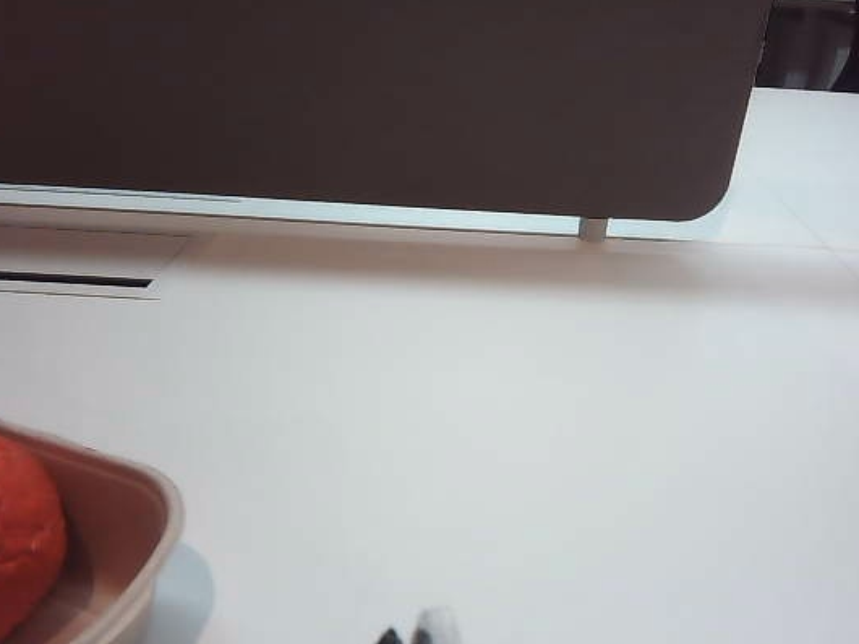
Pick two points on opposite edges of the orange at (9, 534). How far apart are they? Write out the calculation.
Real size ≈ 6.4 cm
Edges: (9, 440), (9, 633)
Size in pixels = 633 − 440 = 193 px
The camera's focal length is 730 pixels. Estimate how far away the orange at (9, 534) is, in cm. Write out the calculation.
Distance from the camera = focal length × real size / size in pixels = 730 × 6.4 / 193 = 24.2 cm
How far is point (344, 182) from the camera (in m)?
0.588
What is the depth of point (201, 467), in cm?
34.7
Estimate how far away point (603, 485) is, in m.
0.351
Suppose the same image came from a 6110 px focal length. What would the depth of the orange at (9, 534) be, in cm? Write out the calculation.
Distance from the camera = focal length × real size / size in pixels = 6110 × 6.4 / 193 = 202.6 cm
